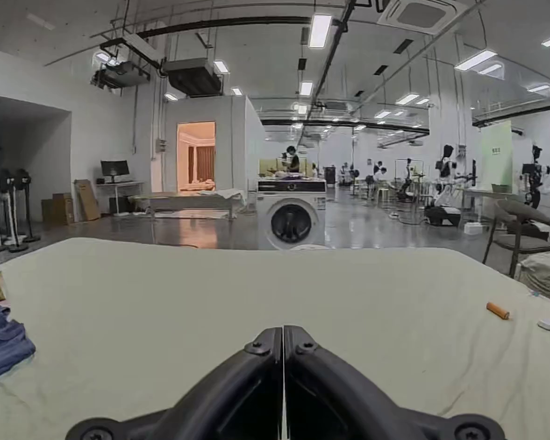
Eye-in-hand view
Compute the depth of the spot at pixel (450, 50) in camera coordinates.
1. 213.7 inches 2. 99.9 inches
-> 1. 213.7 inches
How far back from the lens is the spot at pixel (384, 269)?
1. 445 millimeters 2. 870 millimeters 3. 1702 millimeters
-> 2. 870 millimeters
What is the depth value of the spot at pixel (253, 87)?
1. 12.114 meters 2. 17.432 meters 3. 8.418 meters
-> 3. 8.418 meters
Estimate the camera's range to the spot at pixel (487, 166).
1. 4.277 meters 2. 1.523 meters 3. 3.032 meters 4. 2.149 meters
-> 1. 4.277 meters
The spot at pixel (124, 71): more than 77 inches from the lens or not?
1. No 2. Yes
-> 2. Yes
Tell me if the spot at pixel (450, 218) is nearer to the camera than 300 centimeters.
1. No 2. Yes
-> 1. No
